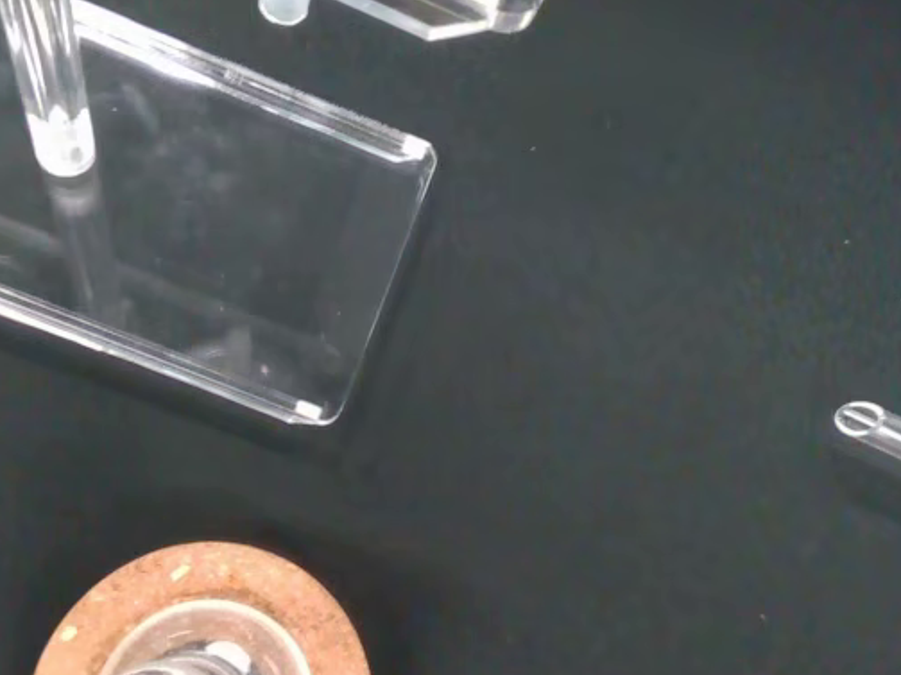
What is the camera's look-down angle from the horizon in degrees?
67 deg.
